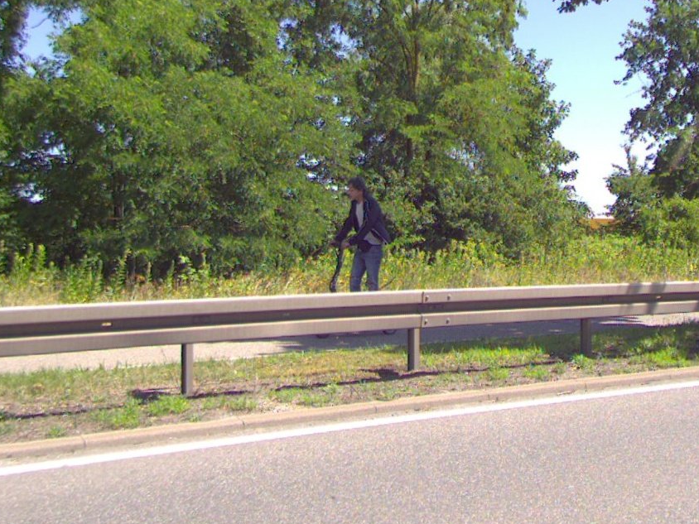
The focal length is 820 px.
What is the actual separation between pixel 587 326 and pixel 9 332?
6597mm

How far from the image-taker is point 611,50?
3079 centimetres

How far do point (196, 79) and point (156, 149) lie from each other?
157 centimetres

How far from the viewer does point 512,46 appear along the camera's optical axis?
29350 millimetres

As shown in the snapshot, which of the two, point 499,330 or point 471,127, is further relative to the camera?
point 471,127

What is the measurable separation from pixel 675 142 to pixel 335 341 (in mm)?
21073

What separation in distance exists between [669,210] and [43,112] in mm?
16938

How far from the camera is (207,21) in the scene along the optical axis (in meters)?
17.8

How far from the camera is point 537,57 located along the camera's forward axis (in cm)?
2922

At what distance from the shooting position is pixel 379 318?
21.7 ft

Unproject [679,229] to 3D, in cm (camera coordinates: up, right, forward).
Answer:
(88, 939, 2279)

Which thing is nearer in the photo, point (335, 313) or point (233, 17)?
point (335, 313)

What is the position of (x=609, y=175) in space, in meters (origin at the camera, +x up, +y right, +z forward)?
(4.35, 13.55, 41.63)

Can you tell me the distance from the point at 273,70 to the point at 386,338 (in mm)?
11505

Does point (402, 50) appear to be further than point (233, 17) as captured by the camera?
Yes

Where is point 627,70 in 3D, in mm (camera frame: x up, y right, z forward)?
(7129, 10801, 30902)

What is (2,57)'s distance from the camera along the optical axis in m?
17.8

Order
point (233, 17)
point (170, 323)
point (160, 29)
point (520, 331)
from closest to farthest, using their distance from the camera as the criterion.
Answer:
1. point (170, 323)
2. point (520, 331)
3. point (160, 29)
4. point (233, 17)

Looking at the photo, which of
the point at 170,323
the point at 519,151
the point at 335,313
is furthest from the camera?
the point at 519,151

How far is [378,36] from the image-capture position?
2250 cm

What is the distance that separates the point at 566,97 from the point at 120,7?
18052 mm

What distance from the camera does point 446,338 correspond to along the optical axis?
341 inches

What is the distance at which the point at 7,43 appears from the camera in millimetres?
17834
